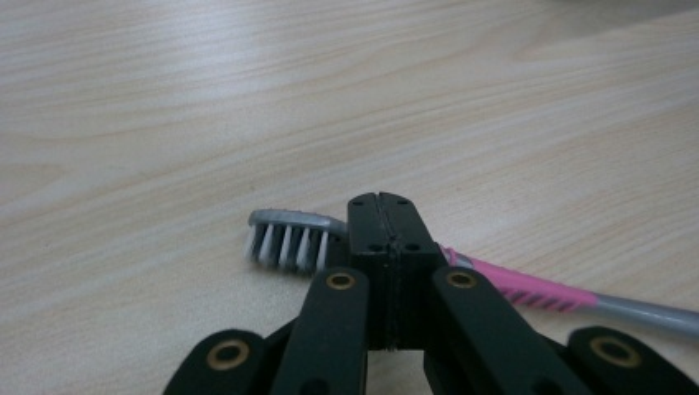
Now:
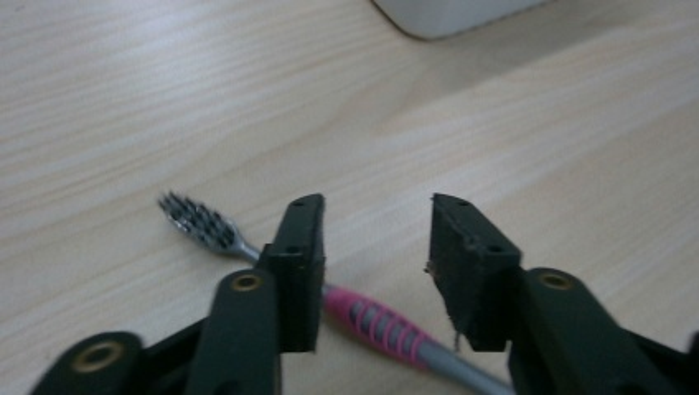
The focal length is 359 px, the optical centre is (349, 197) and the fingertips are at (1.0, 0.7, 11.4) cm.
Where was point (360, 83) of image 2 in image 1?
[493, 21]
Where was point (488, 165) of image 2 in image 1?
[622, 93]
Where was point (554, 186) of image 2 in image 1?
[688, 115]
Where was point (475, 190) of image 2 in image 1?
[611, 110]
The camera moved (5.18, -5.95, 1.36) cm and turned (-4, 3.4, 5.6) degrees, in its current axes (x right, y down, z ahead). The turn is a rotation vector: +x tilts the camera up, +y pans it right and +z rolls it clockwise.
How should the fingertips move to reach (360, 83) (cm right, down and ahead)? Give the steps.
In image 1: (493, 21)
Lens distortion: small
With the camera's turn undone = (493, 21) rotated by (4, -3.4, -5.6) degrees = (455, -20)
Shift in y = -20 - 83 = -103 px
Pixels from centre = -20 - 197 = -217 px
Depth = (focal length × move down - pixels from centre × move ahead) / shift = (359 × (-5.95) - (-217) × 1.36) / (-103) = (-2136.05 - (-295.12)) / (-103) = -1840.93 / (-103) = 17.9 cm
Right of the camera = (x - centre x) × depth / focal length = (360 - 349) × 17.9 / 359 = 0.5 cm
Down from the camera = (y - centre y) × depth / focal length = (83 - 197) × 17.9 / 359 = -5.7 cm
Offset = (right, down, depth) - fingertips = (0.5, -5.7, 17.9) - (1.0, 0.7, 11.4) = (-0.5, -6.4, 6.5) cm
Between the fingers? no
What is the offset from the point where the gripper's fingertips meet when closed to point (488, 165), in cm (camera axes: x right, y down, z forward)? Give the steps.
In image 1: (622, 93)
Lens distortion: small
With the camera's turn undone = (622, 93) rotated by (4, -3.4, -5.6) degrees = (584, 45)
Shift in y = 45 - 165 = -120 px
Pixels from centre = 45 - 197 = -152 px
Depth = (focal length × move down - pixels from centre × move ahead) / shift = (359 × (-5.95) - (-152) × 1.36) / (-120) = (-2136.05 - (-206.72)) / (-120) = -1929.33 / (-120) = 16.1 cm
Right of the camera = (x - centre x) × depth / focal length = (488 - 349) × 16.1 / 359 = 6.2 cm
Down from the camera = (y - centre y) × depth / focal length = (165 - 197) × 16.1 / 359 = -1.4 cm
Offset = (right, down, depth) - fingertips = (6.2, -1.4, 16.1) - (1.0, 0.7, 11.4) = (5.2, -2.1, 4.7) cm
Between the fingers? no
